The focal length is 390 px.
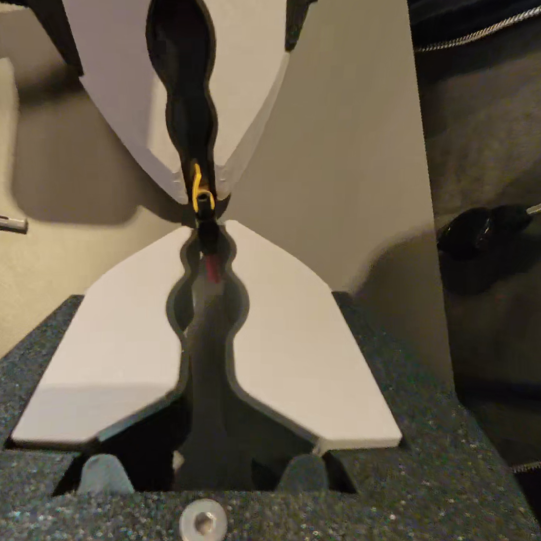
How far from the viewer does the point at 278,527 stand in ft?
0.169

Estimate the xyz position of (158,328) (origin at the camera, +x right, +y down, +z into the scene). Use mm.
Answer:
(-25, 12, 82)

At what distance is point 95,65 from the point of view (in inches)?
4.23

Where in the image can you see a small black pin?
[207, 235]

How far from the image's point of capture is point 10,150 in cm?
13.1

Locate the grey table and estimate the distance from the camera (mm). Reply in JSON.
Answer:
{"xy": [348, 144], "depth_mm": 213}

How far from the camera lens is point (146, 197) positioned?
0.507ft

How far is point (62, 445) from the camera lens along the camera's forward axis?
0.194 feet

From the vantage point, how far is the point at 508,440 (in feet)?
0.787

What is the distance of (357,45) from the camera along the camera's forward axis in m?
0.231

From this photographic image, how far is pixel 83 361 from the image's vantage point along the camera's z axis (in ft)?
0.239

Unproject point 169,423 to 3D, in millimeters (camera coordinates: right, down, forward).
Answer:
(-20, 28, 70)
